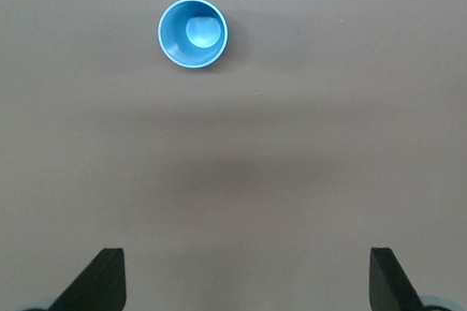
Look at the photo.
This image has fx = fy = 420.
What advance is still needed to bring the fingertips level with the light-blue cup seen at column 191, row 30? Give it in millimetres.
414 mm from the fingertips.

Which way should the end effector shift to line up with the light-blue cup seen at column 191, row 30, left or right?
For the light-blue cup seen at column 191, row 30, it's left.

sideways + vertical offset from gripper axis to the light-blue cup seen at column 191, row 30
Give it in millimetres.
It's 104 mm left and 121 mm up.

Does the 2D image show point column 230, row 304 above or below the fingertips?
In the 2D image, point column 230, row 304 is below the fingertips.

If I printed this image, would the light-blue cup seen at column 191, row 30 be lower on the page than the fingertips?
No.

